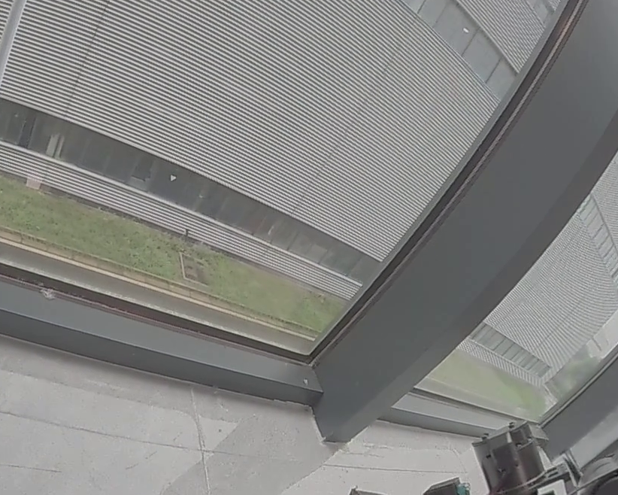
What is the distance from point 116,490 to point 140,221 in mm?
352

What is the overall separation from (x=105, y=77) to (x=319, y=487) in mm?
663

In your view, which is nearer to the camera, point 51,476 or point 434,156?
point 51,476

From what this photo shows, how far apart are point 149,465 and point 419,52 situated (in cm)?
65.3

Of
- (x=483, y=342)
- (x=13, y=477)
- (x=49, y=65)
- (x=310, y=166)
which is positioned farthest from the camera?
(x=483, y=342)

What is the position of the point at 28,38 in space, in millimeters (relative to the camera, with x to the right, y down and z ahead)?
(-281, -247, 332)

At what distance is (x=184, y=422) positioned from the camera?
0.504 metres

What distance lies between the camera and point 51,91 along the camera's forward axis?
371 millimetres

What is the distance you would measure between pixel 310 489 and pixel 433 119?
589mm

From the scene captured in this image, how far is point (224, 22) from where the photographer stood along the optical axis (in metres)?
0.424

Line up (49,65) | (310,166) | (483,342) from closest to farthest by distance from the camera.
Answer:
(49,65)
(310,166)
(483,342)

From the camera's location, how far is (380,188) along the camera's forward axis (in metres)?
0.636

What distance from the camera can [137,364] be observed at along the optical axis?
516 mm

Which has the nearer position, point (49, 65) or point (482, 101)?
point (49, 65)

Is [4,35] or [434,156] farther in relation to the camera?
[434,156]

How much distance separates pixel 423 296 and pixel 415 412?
0.411 meters

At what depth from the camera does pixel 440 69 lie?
569mm

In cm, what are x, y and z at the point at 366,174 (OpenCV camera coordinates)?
(8.8, -10.9, 61.3)

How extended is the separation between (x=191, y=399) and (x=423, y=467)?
1.934 feet

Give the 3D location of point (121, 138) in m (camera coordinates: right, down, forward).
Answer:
(-0.219, -0.140, 0.436)

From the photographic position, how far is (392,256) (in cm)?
71.7

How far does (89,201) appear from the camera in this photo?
45.5cm

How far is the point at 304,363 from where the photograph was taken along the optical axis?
764 mm
